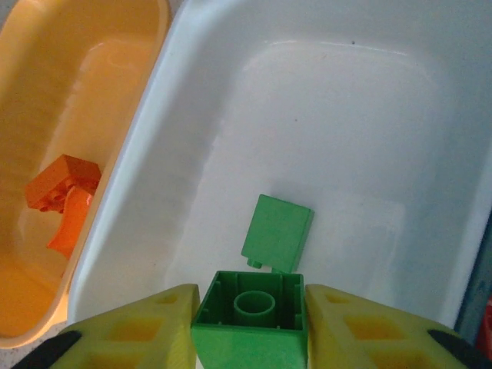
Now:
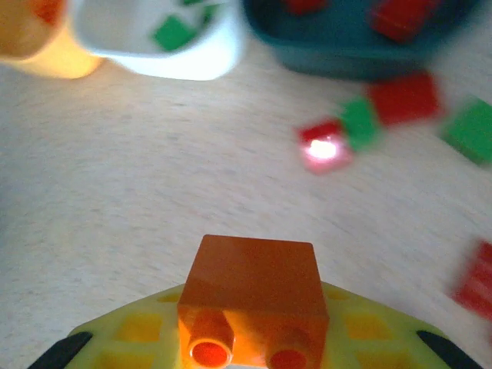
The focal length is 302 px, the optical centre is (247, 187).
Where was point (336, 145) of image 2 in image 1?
out of view
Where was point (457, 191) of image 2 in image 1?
out of view
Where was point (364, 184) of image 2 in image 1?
out of view
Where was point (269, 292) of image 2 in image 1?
moved
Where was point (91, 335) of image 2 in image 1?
on the gripper
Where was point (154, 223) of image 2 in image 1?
out of view
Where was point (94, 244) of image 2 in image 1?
out of view
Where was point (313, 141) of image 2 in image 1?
out of view
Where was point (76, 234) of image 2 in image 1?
out of view
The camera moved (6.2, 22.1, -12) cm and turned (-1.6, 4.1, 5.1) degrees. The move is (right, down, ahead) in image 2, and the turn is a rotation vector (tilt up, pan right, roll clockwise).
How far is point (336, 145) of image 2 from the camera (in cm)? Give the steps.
In image 1: out of view, so can't triangulate
Estimated depth ≈ 22.4 cm
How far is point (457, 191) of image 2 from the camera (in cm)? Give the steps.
In image 1: out of view, so can't triangulate
Estimated depth ≈ 21.8 cm
